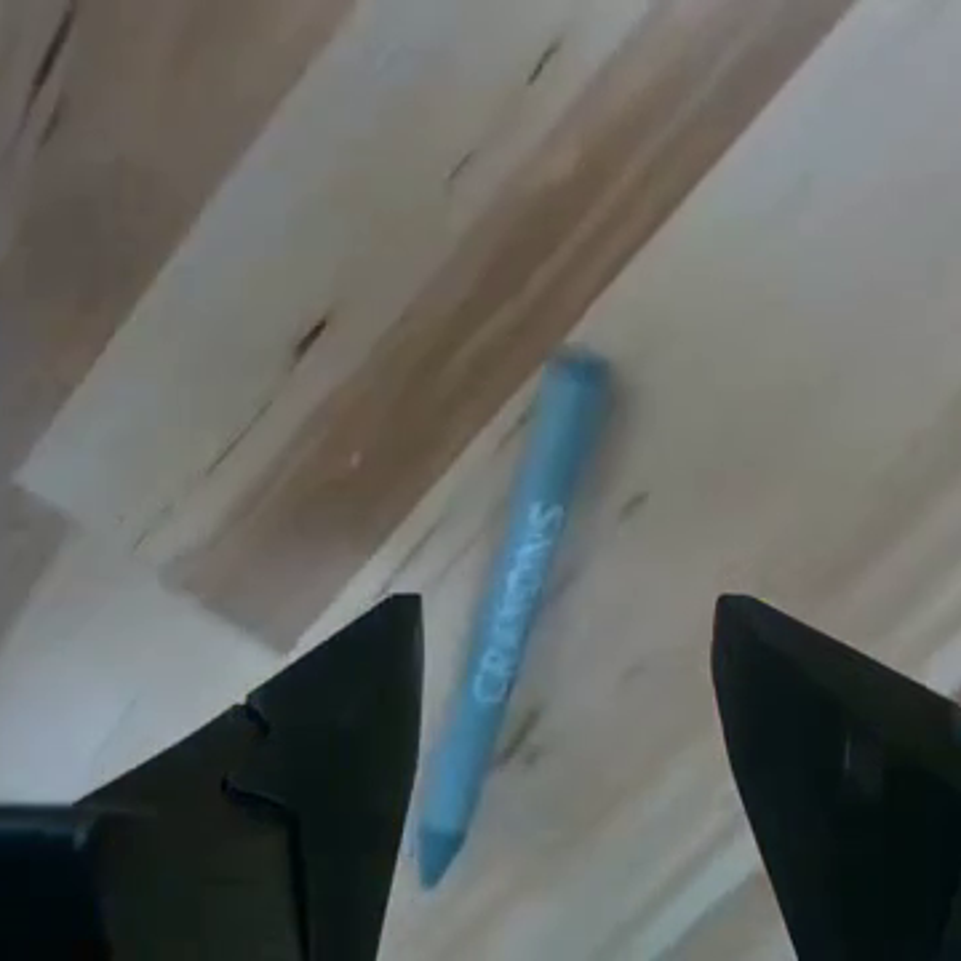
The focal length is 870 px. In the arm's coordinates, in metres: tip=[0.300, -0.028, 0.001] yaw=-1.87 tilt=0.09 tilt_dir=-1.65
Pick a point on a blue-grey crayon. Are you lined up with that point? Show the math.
Blue-grey crayon: at (519, 577)
Spot straight below the gripper: (566, 586)
Error right in the image ≈ -0.007 m
Error up in the image ≈ 0.003 m
Image right, in the arm's axes = (cos(yaw), sin(yaw)) = (cos(-1.87), sin(-1.87)) = (-0.295, -0.956)
Image up, in the arm's axes = (-sin(yaw), cos(yaw)) = (0.956, -0.295)
Move = error right · image right + error up · image up = -0.007 · (-0.295, -0.956) + 0.003 · (0.956, -0.295) = (0.005, 0.006) m
Goal = tip + move = (0.300, -0.028) + (0.005, 0.006) = (0.305, -0.022) m
Distance to move = √(0.005² + 0.006²) = 0.008 m
Lined up (within 0.02 m)? 0.008 < 0.02, so yes
